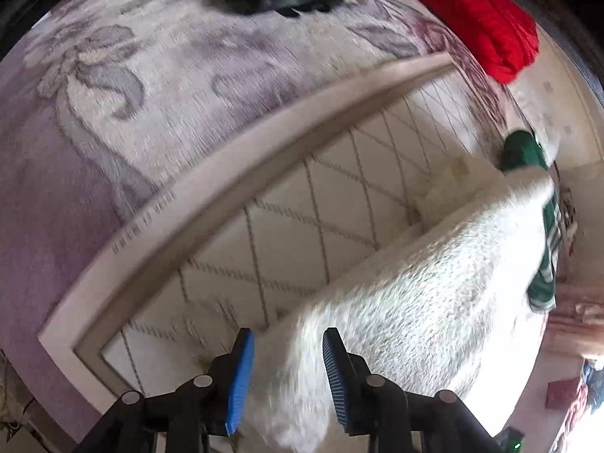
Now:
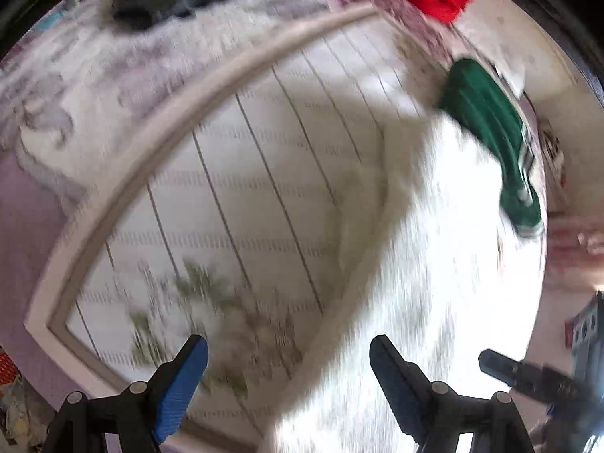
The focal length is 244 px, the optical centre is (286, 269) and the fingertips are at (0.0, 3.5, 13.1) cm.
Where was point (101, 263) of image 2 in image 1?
[168, 291]
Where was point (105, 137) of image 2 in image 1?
[190, 125]
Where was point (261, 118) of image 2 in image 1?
[371, 162]
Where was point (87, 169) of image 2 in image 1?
[161, 160]
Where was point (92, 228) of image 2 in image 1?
[162, 242]
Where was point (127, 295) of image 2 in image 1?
[199, 336]
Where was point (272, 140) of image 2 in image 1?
[379, 191]
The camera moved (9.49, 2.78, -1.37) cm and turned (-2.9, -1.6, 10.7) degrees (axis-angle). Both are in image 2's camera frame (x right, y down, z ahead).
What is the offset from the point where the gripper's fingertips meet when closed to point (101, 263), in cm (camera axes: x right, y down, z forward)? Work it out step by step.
Match in image 1: (168, 291)
Lens distortion: too large to triangulate
Depth: about 18.2 cm
Right of the camera: about -17.4 cm
Down from the camera: about -0.5 cm
From the fingertips = (right, down, depth) - fingertips = (-17.4, -0.5, 18.2) - (0.0, 3.5, 13.1) = (-17.4, -4.0, 5.1) cm
Between the fingers? no
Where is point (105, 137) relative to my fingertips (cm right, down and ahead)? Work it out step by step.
Match in image 1: (190, 125)
Lens distortion: too large to triangulate
Depth: about 17.8 cm
Right of the camera: about -19.2 cm
Down from the camera: about -14.0 cm
From the fingertips = (right, down, depth) - fingertips = (-19.2, -14.0, 17.8) - (0.0, 3.5, 13.1) = (-19.2, -17.5, 4.7) cm
Between the fingers? no
